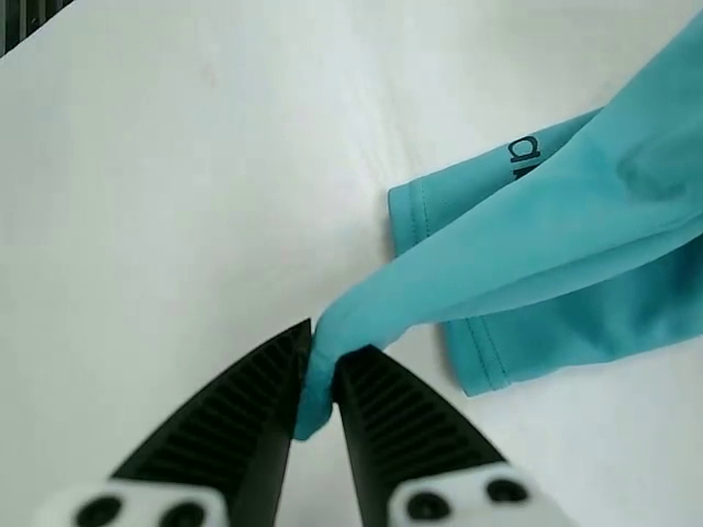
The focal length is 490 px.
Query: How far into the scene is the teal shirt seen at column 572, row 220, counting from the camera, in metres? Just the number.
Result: 0.173
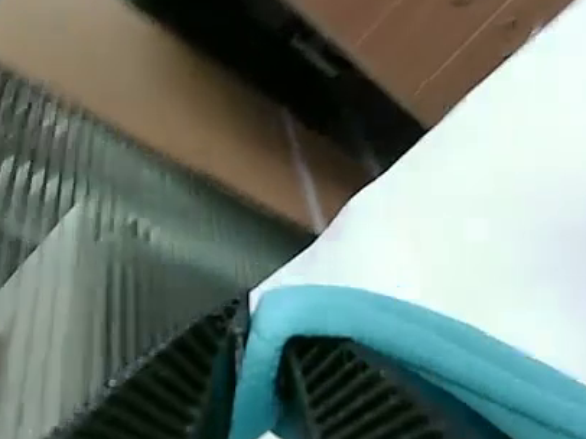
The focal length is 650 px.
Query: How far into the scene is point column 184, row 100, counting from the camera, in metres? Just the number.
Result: 1.526
